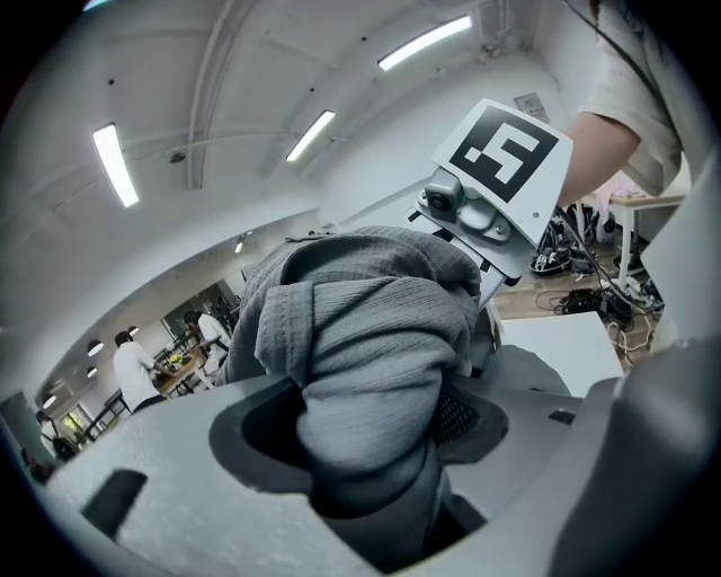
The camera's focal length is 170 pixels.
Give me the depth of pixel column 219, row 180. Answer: 102.4 in.
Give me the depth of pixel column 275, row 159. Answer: 120.4 in.
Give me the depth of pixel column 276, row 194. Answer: 140.8 in.
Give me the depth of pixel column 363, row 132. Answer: 116.9 in.
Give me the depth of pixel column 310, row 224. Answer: 203.9 in.
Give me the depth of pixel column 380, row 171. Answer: 133.0 in.
